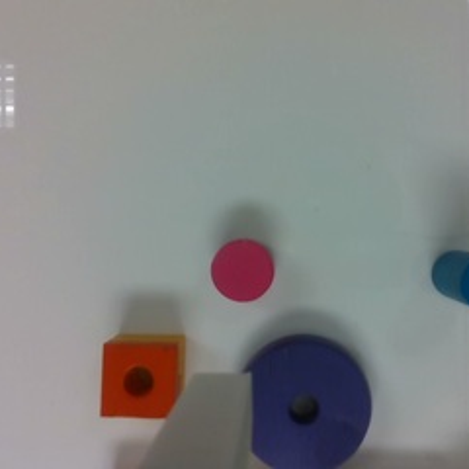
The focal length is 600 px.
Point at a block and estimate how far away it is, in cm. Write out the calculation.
Location: (143, 370)
Endpoints: (143, 335), (143, 417)
Apparent size = 417 − 335 = 82 px
True size ≈ 4.5 cm
Distance = focal length × true size ÷ apparent size = 600 × 4.5 ÷ 82 = 32.9 cm
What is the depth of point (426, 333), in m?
0.36
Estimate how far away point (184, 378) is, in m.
0.36
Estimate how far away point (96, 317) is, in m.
0.36
